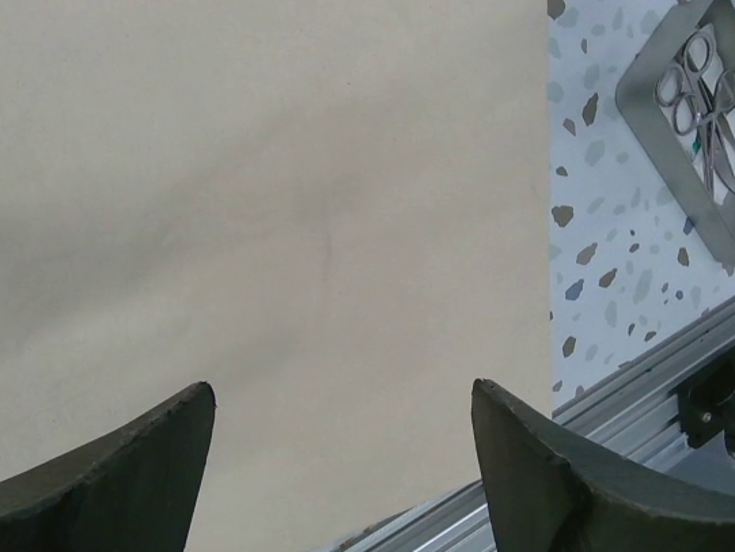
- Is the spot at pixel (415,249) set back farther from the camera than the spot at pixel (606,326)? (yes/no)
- no
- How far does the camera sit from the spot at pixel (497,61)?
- ~12.0 in
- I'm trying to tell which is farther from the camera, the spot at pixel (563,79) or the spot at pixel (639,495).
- the spot at pixel (563,79)
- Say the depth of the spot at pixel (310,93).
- ~10.4 in
